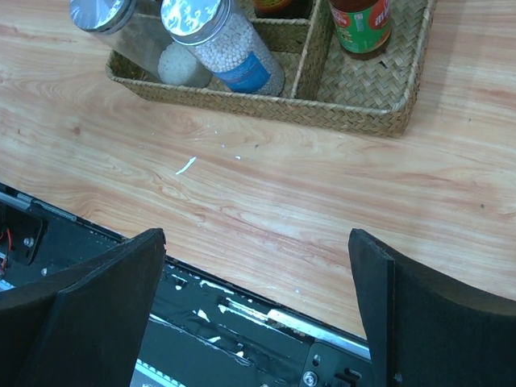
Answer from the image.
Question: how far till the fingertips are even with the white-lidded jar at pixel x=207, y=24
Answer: ~7.3 in

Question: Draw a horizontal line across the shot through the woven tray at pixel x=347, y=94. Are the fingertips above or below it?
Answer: below

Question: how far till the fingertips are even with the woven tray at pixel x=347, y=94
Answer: ~9.3 in

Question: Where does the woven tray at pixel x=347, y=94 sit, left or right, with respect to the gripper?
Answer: right

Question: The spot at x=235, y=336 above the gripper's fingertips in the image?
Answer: no

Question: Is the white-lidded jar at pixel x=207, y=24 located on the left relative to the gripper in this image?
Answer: yes

